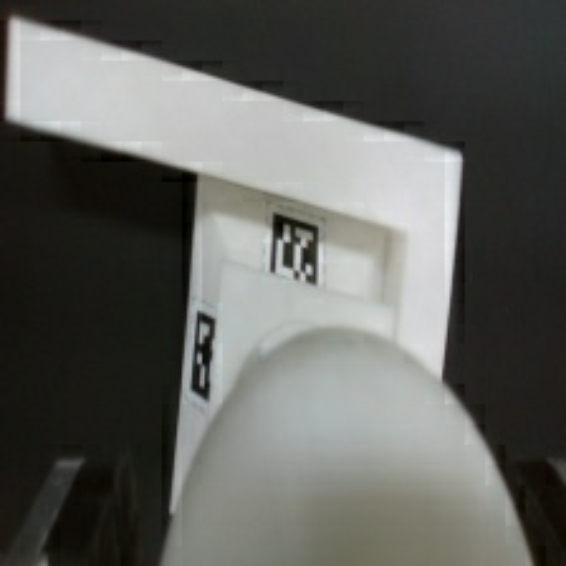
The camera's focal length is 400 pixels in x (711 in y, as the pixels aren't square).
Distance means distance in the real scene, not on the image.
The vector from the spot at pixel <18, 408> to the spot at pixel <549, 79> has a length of 26.5 cm.
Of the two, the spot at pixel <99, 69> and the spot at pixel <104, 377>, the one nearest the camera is the spot at pixel <99, 69>.
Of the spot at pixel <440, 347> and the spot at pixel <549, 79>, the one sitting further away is the spot at pixel <549, 79>.
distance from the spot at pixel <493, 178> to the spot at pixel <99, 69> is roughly 17.7 cm
